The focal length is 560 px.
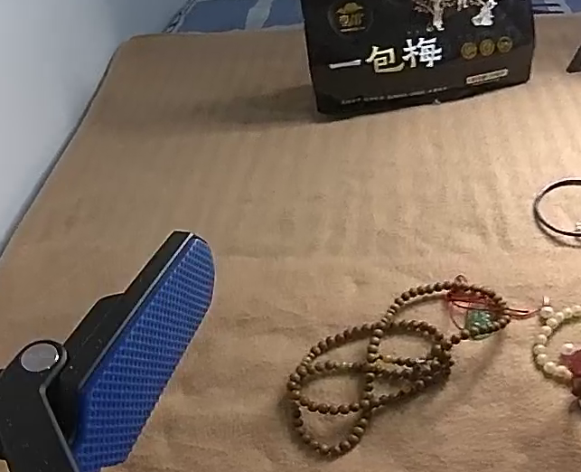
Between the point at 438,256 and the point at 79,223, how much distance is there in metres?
0.325

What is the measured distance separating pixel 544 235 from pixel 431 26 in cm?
24.2

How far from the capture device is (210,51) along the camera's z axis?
692 millimetres

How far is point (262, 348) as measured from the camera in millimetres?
390

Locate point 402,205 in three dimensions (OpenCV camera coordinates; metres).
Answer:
(0.093, -0.025, 0.460)

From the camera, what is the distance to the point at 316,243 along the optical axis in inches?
17.67

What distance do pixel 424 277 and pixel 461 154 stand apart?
5.75 inches

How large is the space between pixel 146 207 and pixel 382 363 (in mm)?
263

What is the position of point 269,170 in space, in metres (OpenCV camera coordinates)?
(-0.019, -0.060, 0.519)

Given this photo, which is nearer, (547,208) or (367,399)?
(367,399)

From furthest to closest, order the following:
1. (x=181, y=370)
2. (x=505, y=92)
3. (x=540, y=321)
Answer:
1. (x=505, y=92)
2. (x=181, y=370)
3. (x=540, y=321)

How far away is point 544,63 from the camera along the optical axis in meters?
0.568

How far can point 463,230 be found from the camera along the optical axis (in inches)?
16.84

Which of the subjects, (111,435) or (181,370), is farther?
(181,370)

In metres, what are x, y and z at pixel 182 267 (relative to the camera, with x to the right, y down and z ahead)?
(-0.022, 0.007, 0.111)

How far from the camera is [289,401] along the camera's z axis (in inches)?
14.13

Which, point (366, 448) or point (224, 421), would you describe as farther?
point (224, 421)

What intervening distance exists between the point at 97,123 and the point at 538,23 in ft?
1.858

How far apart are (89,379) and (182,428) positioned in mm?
298

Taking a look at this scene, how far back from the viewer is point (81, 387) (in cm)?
8.2

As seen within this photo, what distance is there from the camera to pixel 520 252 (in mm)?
399

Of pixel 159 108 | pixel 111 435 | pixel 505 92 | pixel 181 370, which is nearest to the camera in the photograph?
pixel 111 435

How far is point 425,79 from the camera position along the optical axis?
53.0 centimetres
